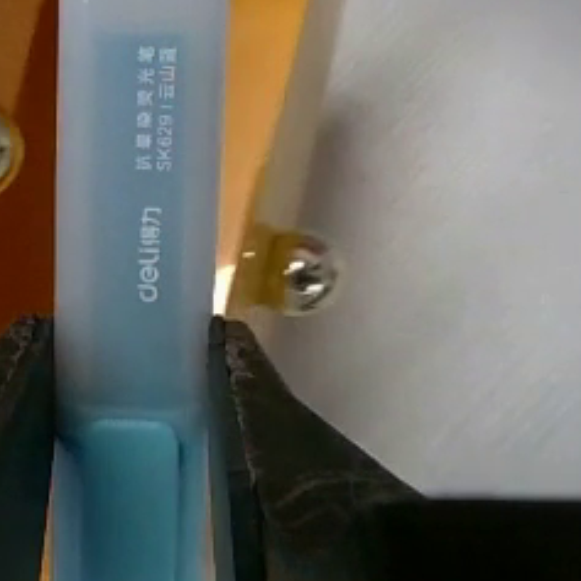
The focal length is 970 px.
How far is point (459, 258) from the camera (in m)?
0.37
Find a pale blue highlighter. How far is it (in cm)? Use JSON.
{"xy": [138, 177], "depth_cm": 13.3}
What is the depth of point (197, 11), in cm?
12.9
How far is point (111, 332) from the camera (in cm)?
13.6
